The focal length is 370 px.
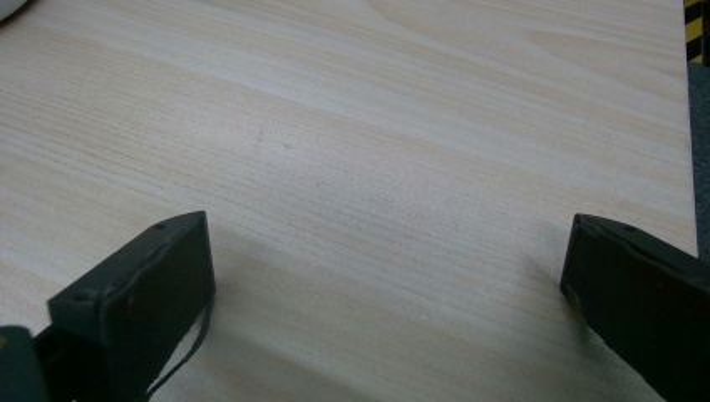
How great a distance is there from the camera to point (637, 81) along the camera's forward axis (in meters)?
0.135

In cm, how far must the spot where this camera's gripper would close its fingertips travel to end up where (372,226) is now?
0.5

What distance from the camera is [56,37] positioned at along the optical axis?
5.69 inches

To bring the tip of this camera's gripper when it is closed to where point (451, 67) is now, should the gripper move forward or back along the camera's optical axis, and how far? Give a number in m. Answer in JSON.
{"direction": "forward", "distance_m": 0.025}

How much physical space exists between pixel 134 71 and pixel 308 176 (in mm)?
83

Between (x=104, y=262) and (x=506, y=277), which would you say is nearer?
(x=104, y=262)

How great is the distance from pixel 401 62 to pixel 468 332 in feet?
0.322

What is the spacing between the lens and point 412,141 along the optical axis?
0.123 metres

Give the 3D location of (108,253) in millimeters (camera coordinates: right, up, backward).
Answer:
(-70, -15, -103)

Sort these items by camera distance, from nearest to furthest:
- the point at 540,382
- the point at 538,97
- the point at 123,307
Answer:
the point at 123,307 → the point at 540,382 → the point at 538,97

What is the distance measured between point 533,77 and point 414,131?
5.3 centimetres

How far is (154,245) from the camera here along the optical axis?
66mm

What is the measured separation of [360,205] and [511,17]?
0.107 meters

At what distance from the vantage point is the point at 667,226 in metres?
0.109

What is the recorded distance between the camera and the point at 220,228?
0.109 m

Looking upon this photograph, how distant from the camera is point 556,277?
0.102 meters

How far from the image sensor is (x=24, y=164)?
0.118m

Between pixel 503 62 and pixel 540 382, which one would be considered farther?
pixel 503 62

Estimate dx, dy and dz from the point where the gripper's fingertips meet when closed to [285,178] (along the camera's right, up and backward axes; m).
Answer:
(-0.031, 0.014, -0.004)

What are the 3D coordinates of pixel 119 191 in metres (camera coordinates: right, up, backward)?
(-0.074, 0.003, -0.114)

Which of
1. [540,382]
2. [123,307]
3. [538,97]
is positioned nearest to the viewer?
[123,307]

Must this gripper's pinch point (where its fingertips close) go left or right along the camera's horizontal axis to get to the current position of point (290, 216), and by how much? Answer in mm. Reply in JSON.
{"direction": "left", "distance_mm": 28}

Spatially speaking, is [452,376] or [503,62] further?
[503,62]

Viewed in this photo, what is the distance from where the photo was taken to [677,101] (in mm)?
131

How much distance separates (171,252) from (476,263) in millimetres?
78

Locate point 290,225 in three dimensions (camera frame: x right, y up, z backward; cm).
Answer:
(-1.9, -0.7, -10.9)

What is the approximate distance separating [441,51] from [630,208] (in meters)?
0.085
